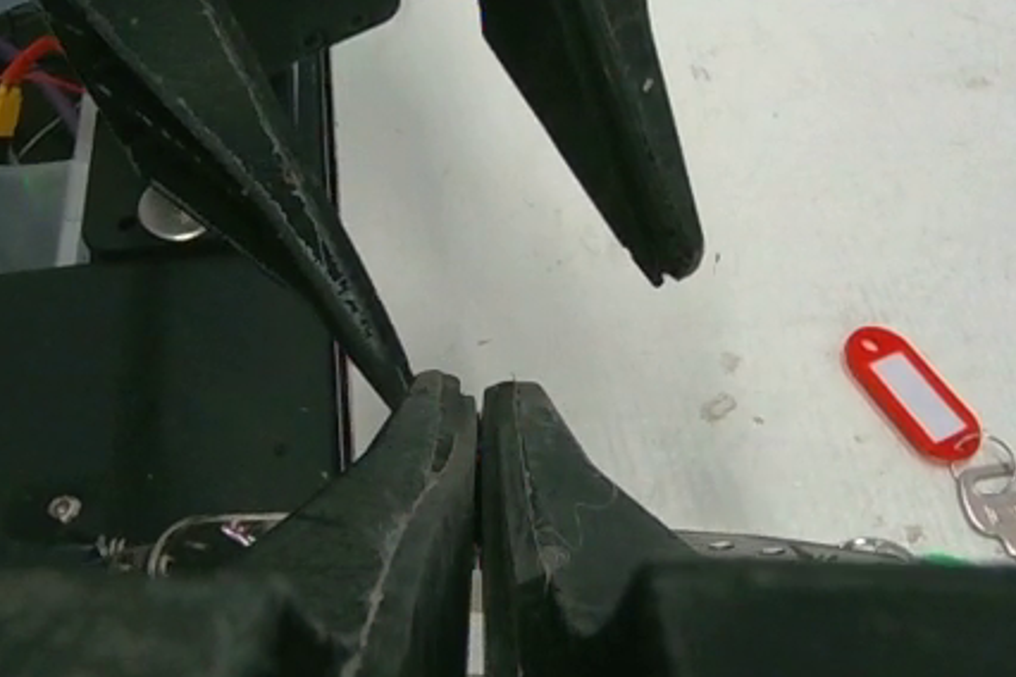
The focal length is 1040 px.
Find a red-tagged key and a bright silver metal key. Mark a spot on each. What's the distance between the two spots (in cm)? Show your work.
Red-tagged key: pixel (895, 375), depth: about 31.1 cm
Bright silver metal key: pixel (1007, 504), depth: about 28.8 cm
Offset in the image plane: about 4.1 cm
Depth offset = 31.1 - 28.8 = 2.3 cm
Distance = sqrt(offset in the image plane^2 + depth offset^2) = sqrt(4.1^2 + 2.3^2) = 4.7 cm
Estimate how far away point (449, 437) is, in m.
0.12
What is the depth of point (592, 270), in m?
0.34
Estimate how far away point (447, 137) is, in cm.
37.4
